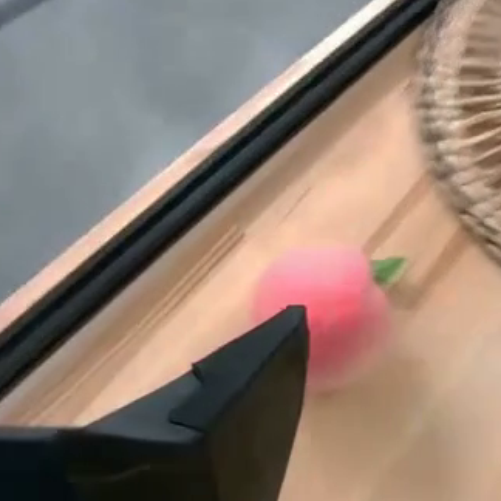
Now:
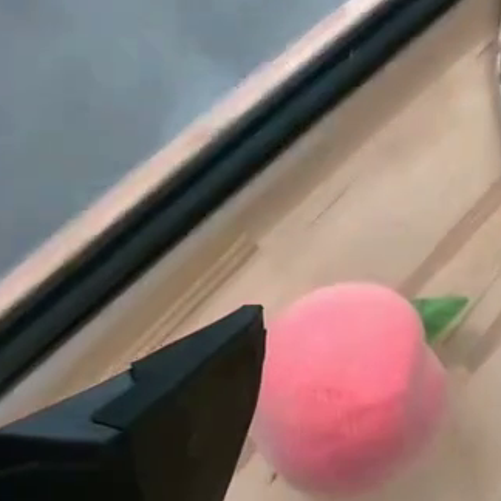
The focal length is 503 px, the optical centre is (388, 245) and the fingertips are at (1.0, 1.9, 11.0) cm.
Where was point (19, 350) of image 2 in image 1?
[56, 324]
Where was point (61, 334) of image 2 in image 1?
[89, 311]
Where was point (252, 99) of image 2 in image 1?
[239, 125]
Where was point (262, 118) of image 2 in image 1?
[246, 138]
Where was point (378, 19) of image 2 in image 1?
[326, 68]
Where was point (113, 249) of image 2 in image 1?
[128, 244]
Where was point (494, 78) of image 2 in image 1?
[415, 106]
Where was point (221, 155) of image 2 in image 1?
[216, 167]
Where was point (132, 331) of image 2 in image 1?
[149, 301]
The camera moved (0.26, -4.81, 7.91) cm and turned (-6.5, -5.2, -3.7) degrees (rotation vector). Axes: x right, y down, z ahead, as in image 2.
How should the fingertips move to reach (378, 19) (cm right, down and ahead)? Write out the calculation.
Match in image 1: (326, 68)
Lens distortion: small
With the camera's turn undone = (326, 68) rotated by (6.5, 5.2, 3.7) degrees = (384, 0)
Parallax in y = 0 - 19 = -19 px
Pixels from centre = 0 - 245 = -245 px
Depth = (focal length * move down - pixels from centre * move ahead) / parallax = (503 * (-4.81) - (-245) * 7.91) / (-19) = (-2419.43 - (-1937.95)) / (-19) = -481.48 / (-19) = 25.3 cm
Right of the camera = (x - centre x) * depth / focal length = (378 - 388) * 25.3 / 503 = -0.5 cm
Down from the camera = (y - centre y) * depth / focal length = (19 - 245) * 25.3 / 503 = -11.4 cm
Offset = (right, down, depth) - fingertips = (-0.5, -11.4, 25.3) - (1.0, 1.9, 11.0) = (-1.5, -13.3, 14.3) cm
Would the fingertips close on that exact spot? no
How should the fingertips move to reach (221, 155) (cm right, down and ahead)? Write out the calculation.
Match in image 1: (216, 167)
Lens distortion: small
With the camera's turn undone = (216, 167) rotated by (6.5, 5.2, 3.7) degrees = (269, 101)
Parallax in y = 101 - 155 = -54 px
Pixels from centre = 101 - 245 = -144 px
Depth = (focal length * move down - pixels from centre * move ahead) / parallax = (503 * (-4.81) - (-144) * 7.91) / (-54) = (-2419.43 - (-1139.04)) / (-54) = -1280.39 / (-54) = 23.7 cm
Right of the camera = (x - centre x) * depth / focal length = (221 - 388) * 23.7 / 503 = -7.9 cm
Down from the camera = (y - centre y) * depth / focal length = (155 - 245) * 23.7 / 503 = -4.2 cm
Offset = (right, down, depth) - fingertips = (-7.9, -4.2, 23.7) - (1.0, 1.9, 11.0) = (-8.9, -6.1, 12.7) cm
Would the fingertips close on that exact spot? no
